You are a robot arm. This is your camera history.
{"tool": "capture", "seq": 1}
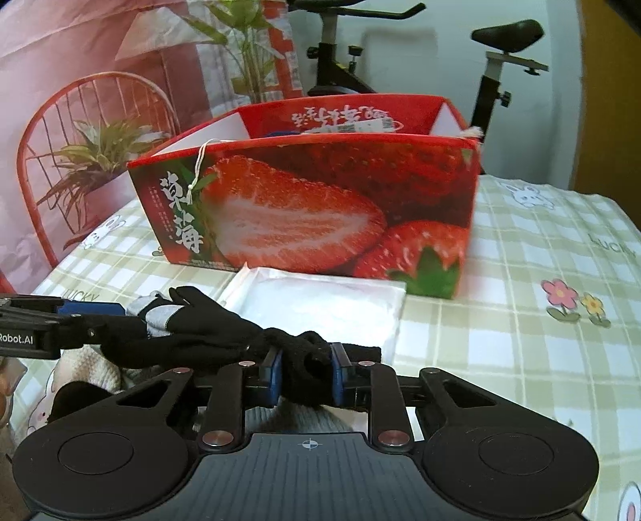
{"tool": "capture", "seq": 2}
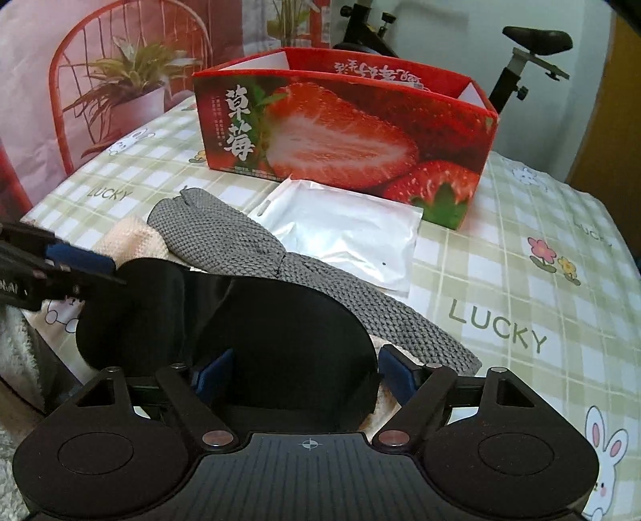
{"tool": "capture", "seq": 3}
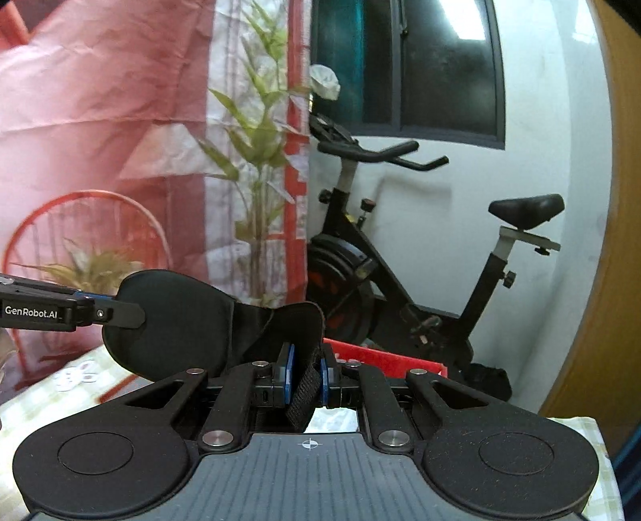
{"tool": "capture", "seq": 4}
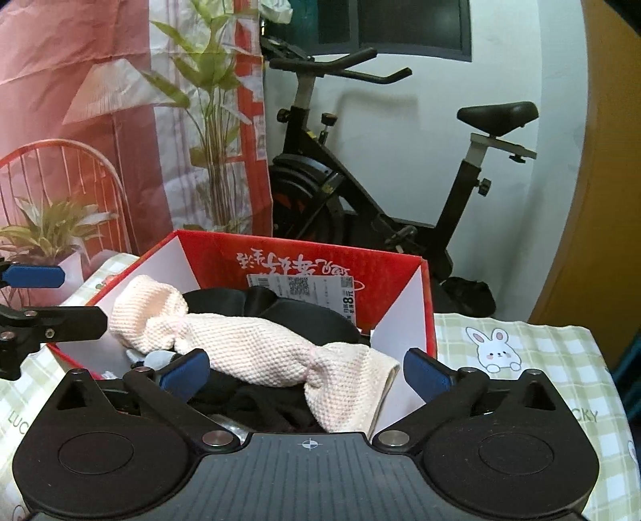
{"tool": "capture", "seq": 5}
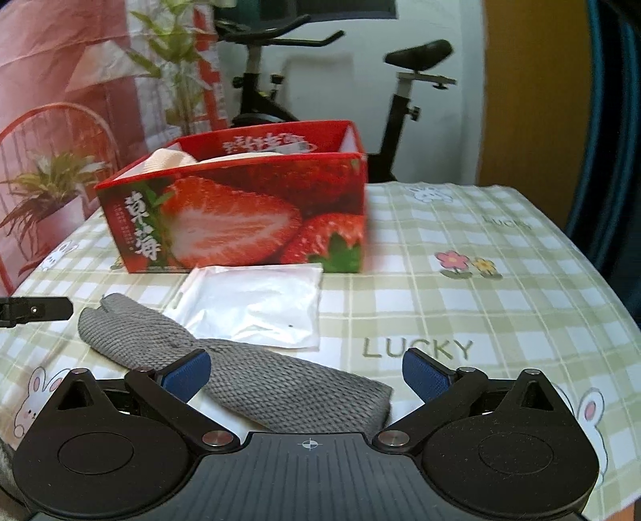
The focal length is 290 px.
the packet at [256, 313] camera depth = 26.6cm
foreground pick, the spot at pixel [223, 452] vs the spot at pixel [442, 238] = the spot at pixel [223, 452]
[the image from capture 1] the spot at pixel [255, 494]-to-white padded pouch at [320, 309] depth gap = 18.3cm
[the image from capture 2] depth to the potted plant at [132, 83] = 46.6cm
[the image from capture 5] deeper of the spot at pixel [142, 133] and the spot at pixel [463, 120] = the spot at pixel [463, 120]
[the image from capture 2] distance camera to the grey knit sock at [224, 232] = 23.2cm
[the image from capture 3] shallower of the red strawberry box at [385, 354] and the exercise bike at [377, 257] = the red strawberry box
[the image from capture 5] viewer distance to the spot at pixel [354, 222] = 28.1cm
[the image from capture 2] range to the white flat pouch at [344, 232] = 25.3cm
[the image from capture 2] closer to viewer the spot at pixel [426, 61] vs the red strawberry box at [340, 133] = the red strawberry box at [340, 133]
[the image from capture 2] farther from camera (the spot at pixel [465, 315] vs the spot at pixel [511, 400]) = the spot at pixel [465, 315]
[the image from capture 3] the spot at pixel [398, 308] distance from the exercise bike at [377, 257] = 19.0cm
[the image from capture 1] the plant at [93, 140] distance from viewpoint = 46.3cm
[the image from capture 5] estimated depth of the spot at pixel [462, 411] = 6.4cm
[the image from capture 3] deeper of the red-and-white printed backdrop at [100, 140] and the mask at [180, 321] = the red-and-white printed backdrop
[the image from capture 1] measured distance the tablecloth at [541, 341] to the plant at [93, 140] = 77.4cm
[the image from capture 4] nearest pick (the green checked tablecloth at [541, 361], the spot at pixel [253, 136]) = the green checked tablecloth at [541, 361]
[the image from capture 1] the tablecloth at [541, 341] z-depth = 17.2cm
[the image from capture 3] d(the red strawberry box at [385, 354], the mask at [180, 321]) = 23.3cm
